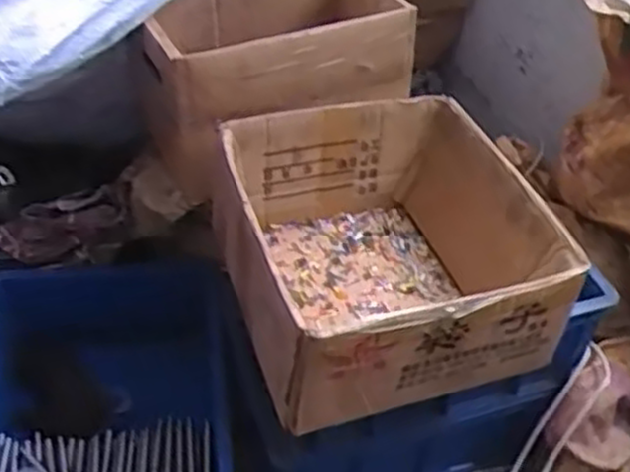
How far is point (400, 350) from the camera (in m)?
0.759
